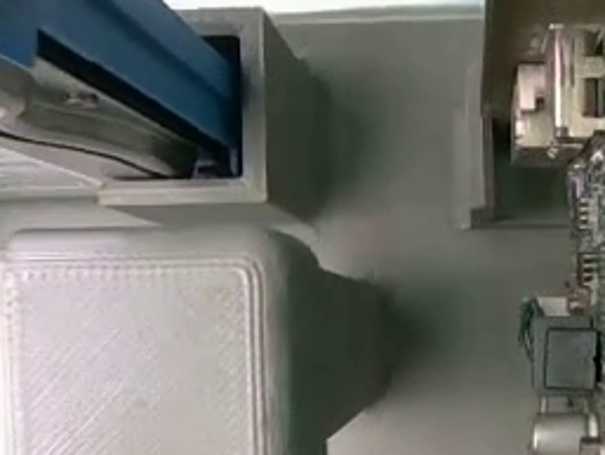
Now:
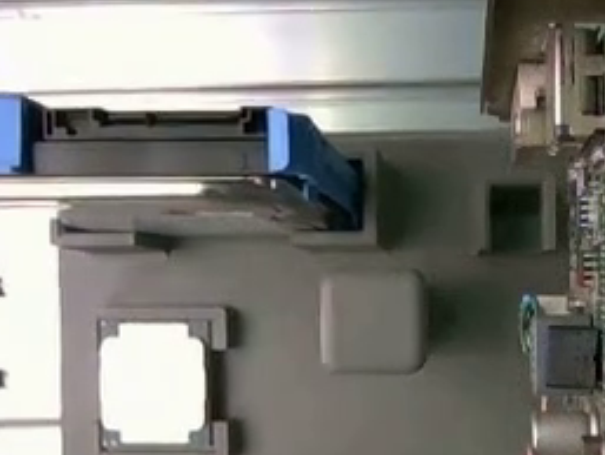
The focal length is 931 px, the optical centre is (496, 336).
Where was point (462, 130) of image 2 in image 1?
[439, 6]
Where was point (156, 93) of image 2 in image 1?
out of view
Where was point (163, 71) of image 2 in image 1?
out of view
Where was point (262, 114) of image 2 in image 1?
out of view
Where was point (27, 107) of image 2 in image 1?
out of view
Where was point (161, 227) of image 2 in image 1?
out of view
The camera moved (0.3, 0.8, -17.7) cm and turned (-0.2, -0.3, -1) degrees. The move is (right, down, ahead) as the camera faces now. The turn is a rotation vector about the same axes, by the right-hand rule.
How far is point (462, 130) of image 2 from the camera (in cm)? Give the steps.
Match in image 1: (439, 6)
Lens distortion: small
Corrected for the turn = (439, 6) rotated by (0.2, 0.3, 1) degrees = (450, 2)
Parallax in y = 2 - 130 = -128 px
Pixels from centre = 2 - 336 = -334 px
Depth = (focal length * move down - pixels from centre * move ahead) / parallax = (931 * 0.8 - (-334) * (-17.7)) / (-128) = (744.8 - 5911.8) / (-128) = -5167 / (-128) = 40.4 cm
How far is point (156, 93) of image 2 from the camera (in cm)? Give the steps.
Match in image 1: out of view, so can't triangulate
Estimated depth ≈ 40.2 cm
